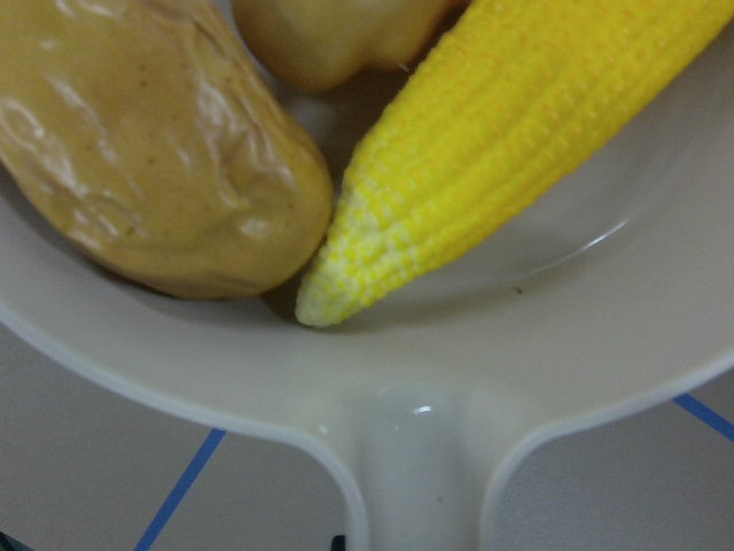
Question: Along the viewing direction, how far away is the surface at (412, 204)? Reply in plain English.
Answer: The surface at (412, 204) is at a depth of 12.8cm.

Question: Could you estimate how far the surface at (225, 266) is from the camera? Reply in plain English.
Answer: The estimated depth of the surface at (225, 266) from the camera is 12.6cm.

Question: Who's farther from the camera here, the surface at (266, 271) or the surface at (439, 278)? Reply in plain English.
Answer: Comparing the surface at (439, 278) and the surface at (266, 271), the more distant object is the surface at (439, 278).

